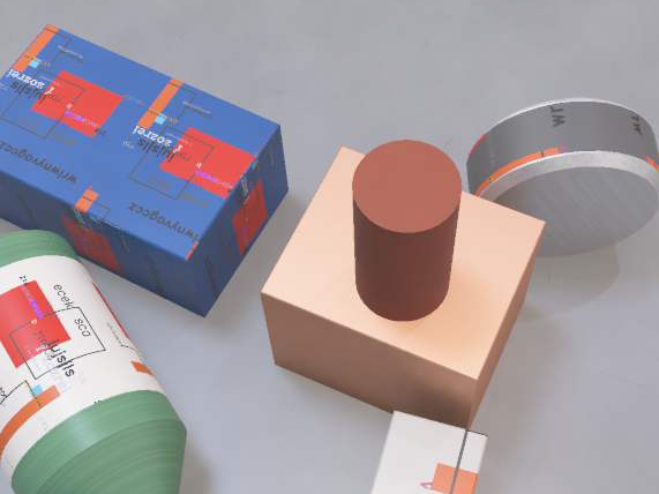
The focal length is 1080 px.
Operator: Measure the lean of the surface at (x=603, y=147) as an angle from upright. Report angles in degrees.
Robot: 78
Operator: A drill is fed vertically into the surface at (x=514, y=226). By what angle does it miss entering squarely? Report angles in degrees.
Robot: 0
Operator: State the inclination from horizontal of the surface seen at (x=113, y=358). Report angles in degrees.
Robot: 44
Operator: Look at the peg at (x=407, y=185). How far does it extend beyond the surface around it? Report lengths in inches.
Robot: 2.7
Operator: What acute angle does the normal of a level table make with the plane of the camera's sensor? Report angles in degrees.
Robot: 61
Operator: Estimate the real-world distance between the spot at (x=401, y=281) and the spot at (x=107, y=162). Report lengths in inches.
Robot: 6.3
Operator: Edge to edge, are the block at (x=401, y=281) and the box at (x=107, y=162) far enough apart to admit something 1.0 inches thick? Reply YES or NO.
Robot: YES
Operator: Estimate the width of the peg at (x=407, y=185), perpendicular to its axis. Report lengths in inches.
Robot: 1.5
